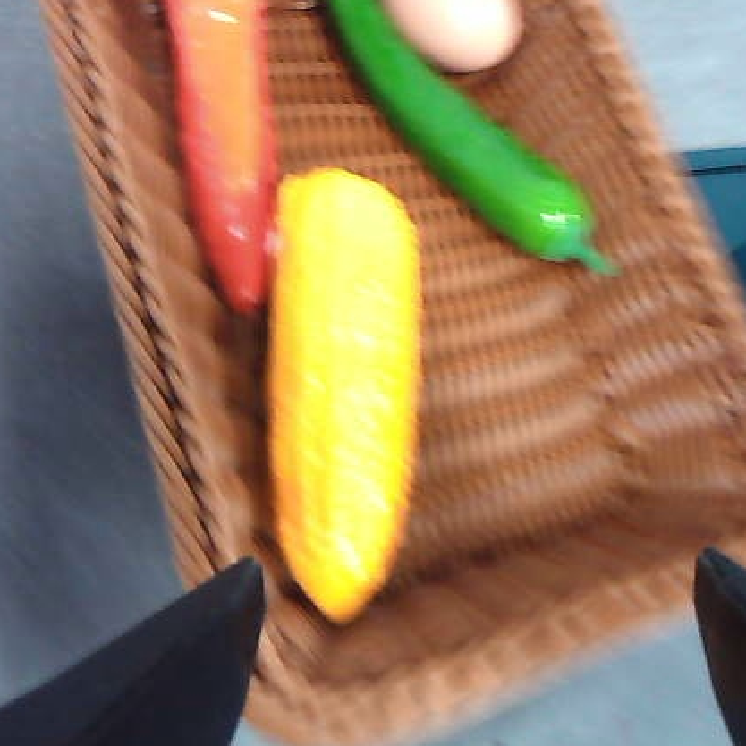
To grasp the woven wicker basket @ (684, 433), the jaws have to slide right.
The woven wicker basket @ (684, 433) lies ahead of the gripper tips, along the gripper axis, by 6 in.
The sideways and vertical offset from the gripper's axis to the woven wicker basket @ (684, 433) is 3 in to the right and 2 in down.
